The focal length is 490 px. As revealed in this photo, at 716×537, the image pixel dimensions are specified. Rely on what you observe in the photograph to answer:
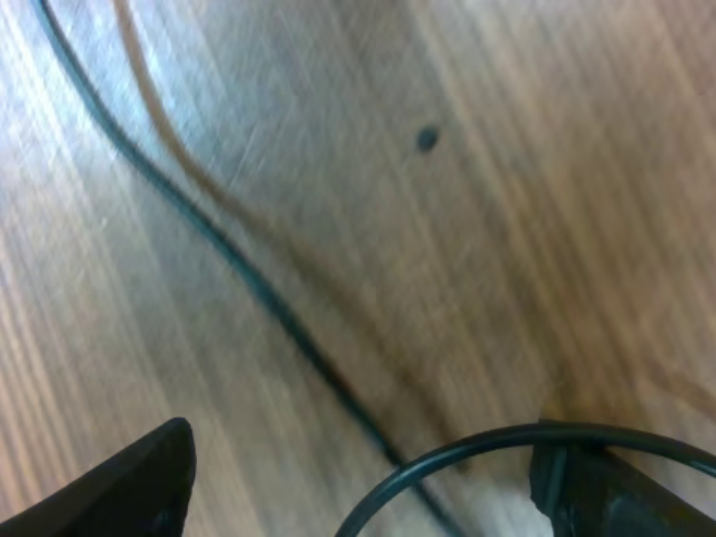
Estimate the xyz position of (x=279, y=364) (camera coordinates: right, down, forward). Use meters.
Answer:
(-0.018, 0.022, 0.113)

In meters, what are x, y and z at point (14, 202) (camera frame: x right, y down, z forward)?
(-0.093, -0.018, 0.133)

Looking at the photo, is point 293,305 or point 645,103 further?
point 293,305

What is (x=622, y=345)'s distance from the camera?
0.093 m

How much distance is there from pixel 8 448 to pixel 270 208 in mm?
105

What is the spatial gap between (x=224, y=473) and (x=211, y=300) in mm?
43

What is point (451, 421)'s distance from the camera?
103 millimetres

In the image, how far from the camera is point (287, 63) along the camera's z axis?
0.356ft

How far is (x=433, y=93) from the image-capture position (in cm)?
10.0

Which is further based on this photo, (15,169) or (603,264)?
(15,169)

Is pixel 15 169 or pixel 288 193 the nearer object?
pixel 288 193

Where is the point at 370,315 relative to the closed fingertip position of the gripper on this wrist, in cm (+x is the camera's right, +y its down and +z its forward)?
(0.0, -2.4, 1.2)

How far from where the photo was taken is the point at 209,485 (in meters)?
0.120

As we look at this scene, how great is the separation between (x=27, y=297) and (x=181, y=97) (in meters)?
0.070

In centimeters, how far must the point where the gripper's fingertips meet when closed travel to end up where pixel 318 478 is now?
2.5

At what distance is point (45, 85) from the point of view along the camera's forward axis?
0.128 meters

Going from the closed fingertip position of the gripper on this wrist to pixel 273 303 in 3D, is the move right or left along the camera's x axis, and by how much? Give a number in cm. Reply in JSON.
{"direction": "left", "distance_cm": 2.2}

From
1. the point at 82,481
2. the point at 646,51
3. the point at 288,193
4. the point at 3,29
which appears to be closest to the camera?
the point at 82,481

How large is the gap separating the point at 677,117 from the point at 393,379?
0.251ft

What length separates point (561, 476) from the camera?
0.086m

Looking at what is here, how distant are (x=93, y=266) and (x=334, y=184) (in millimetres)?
69

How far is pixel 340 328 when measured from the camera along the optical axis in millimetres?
109

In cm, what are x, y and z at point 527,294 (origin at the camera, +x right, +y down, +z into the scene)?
(3.4, 0.5, 9.7)

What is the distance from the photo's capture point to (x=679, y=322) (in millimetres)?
90

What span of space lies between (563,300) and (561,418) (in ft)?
0.079

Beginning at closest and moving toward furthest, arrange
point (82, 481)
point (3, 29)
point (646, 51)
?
point (82, 481) < point (646, 51) < point (3, 29)

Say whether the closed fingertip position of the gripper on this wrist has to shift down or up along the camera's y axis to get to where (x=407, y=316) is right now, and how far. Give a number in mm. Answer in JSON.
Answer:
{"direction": "up", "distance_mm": 24}
